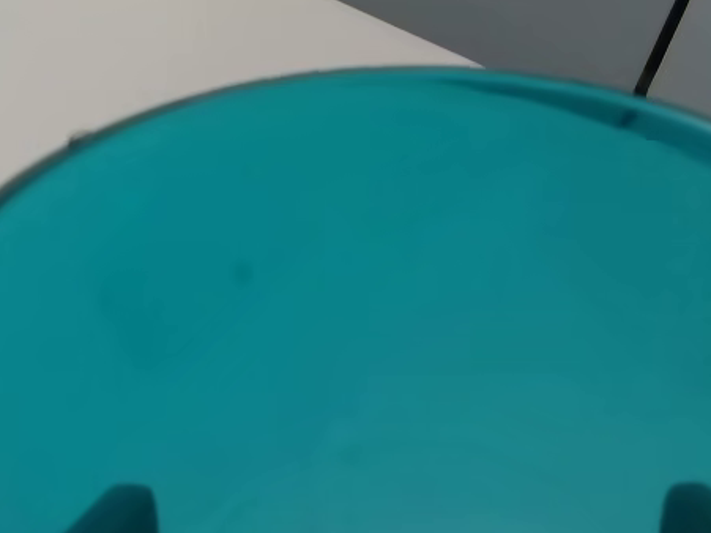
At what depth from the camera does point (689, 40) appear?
426 mm

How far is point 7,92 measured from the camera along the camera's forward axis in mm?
271

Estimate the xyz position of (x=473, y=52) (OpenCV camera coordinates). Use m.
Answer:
(0.059, -0.107, 0.481)

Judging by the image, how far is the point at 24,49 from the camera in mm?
283

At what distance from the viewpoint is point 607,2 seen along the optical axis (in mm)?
432

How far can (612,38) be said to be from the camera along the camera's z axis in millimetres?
442

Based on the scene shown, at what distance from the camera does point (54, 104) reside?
0.271m

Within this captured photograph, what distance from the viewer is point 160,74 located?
0.941 feet

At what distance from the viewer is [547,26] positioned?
453 mm

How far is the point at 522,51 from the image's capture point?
46.8 centimetres

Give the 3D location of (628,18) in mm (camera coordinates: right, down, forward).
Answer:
(123, -112, 433)

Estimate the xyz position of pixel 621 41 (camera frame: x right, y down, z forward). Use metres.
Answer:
(0.122, -0.103, 0.441)
